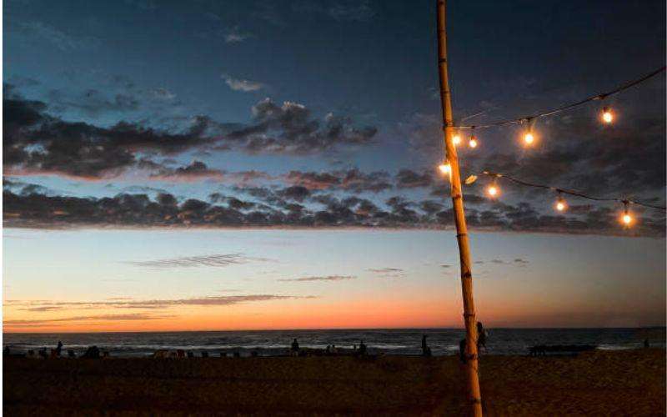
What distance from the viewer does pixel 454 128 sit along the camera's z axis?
23.5 ft

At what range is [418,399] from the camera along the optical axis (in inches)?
710

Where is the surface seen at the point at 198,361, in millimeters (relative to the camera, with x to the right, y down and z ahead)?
(-6953, 7851, 29000)

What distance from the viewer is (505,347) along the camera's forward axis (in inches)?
3147

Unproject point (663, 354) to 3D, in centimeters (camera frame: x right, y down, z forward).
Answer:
(1524, 672, 2611)

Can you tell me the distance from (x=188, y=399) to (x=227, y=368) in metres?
7.87

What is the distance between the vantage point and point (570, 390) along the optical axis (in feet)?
61.6

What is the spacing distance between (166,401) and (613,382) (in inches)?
615

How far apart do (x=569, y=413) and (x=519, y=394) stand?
3.04 metres

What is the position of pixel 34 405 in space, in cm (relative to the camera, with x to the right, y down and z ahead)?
(-938, 619, 1773)

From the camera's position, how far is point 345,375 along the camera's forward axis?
23.2m

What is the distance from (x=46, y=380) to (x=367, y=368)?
43.9 ft

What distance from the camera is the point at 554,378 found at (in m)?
21.4

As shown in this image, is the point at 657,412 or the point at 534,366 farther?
the point at 534,366

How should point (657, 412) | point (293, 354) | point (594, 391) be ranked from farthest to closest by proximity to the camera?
point (293, 354) → point (594, 391) → point (657, 412)

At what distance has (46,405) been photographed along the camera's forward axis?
17672 millimetres

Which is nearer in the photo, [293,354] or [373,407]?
[373,407]

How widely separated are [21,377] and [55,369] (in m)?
2.70

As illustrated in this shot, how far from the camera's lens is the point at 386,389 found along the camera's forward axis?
65.7 ft

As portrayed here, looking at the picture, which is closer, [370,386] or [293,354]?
[370,386]

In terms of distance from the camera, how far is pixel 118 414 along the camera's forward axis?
1608cm

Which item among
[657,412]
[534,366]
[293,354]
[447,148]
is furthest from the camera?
[293,354]

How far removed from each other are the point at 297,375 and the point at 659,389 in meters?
13.2
